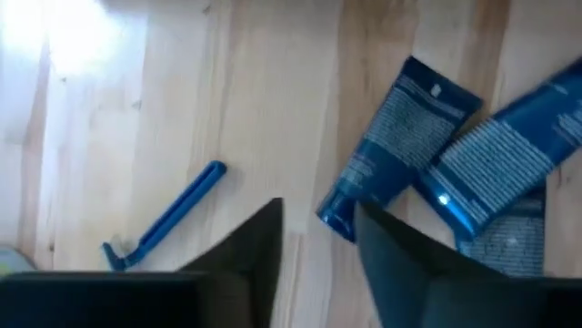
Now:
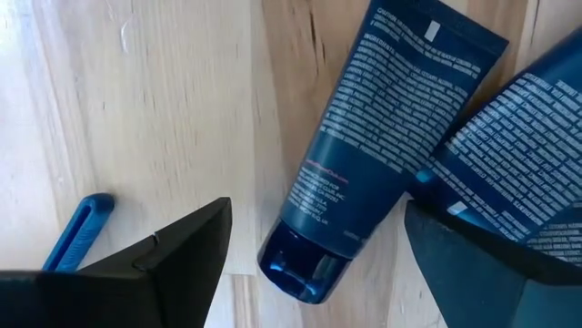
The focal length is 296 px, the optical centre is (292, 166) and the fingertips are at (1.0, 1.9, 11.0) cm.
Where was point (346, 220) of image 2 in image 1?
[373, 187]
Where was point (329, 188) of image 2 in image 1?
[365, 168]
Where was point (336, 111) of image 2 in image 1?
[373, 127]
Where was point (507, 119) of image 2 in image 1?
[476, 144]
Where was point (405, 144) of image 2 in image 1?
[413, 150]
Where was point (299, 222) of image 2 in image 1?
[345, 187]
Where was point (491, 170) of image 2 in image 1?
[466, 174]
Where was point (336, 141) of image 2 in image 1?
[372, 144]
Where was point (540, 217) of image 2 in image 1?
[495, 206]
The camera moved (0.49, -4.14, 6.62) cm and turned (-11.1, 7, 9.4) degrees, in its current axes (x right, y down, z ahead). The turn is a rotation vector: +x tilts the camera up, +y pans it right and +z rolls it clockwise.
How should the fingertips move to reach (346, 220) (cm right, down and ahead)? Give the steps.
Same point in image 1: (373, 187)
Lens distortion: small
Corrected for the turn = (373, 187) rotated by (11.1, -7, -9.4) degrees = (333, 119)
Disparity in y = 119 − 220 = -101 px
Pixels from centre = 119 − 166 = -47 px
Depth = (focal length × move down − pixels from centre × move ahead) / disparity = (296 × (-4.14) − (-47) × 6.62) / (-101) = (-1225.44 − (-311.14)) / (-101) = -914.3 / (-101) = 9.1 cm
Right of the camera = (x − centre x) × depth / focal length = (346 − 292) × 9.1 / 296 = 1.7 cm
Down from the camera = (y − centre y) × depth / focal length = (220 − 166) × 9.1 / 296 = 1.7 cm
Offset = (right, down, depth) − fingertips = (1.7, 1.7, 9.1) − (1.0, 1.9, 11.0) = (0.7, -0.2, -1.9) cm
Between the fingers? yes
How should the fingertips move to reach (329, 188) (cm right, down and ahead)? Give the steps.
Same point in image 1: (365, 168)
Lens distortion: small
Corrected for the turn = (365, 168) rotated by (11.1, -7, -9.4) degrees = (323, 102)
Disparity in y = 102 − 188 = -86 px
Pixels from centre = 102 − 166 = -64 px
Depth = (focal length × move down − pixels from centre × move ahead) / disparity = (296 × (-4.14) − (-64) × 6.62) / (-86) = (-1225.44 − (-423.68)) / (-86) = -801.76 / (-86) = 9.3 cm
Right of the camera = (x − centre x) × depth / focal length = (329 − 292) × 9.3 / 296 = 1.2 cm
Down from the camera = (y − centre y) × depth / focal length = (188 − 166) × 9.3 / 296 = 0.7 cm
Offset = (right, down, depth) − fingertips = (1.2, 0.7, 9.3) − (1.0, 1.9, 11.0) = (0.2, -1.2, -1.7) cm
Between the fingers? maybe
